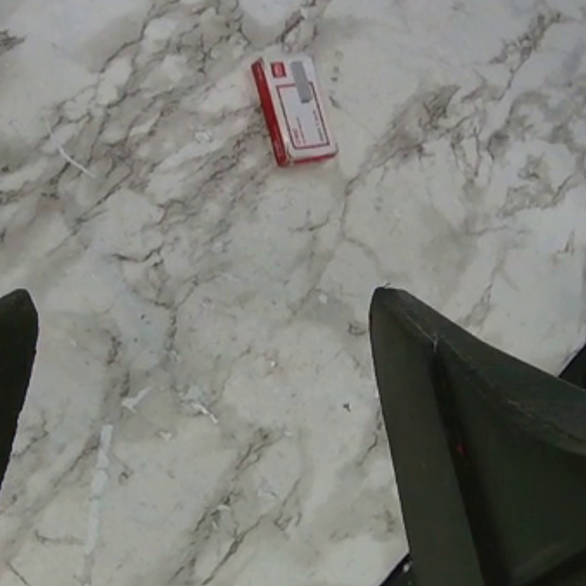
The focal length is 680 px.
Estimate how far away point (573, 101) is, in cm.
54.3
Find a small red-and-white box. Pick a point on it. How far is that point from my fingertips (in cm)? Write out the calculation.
Where the fingertips would meet: pixel (203, 304), depth ≈ 14.9 cm
Small red-and-white box: pixel (286, 80), depth ≈ 42.4 cm
Forward = object depth − fingertip depth = 42.4 − 14.9 = 27.5 cm
Right of the fingertips ≈ 3.8 cm
Down from the fingertips ≈ -10.6 cm
Total distance = √(forward² + right² + down²) = √(27.5² + 3.8² + (-10.6)²) = 29.7 cm
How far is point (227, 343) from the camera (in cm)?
38.8
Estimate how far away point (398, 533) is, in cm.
40.3
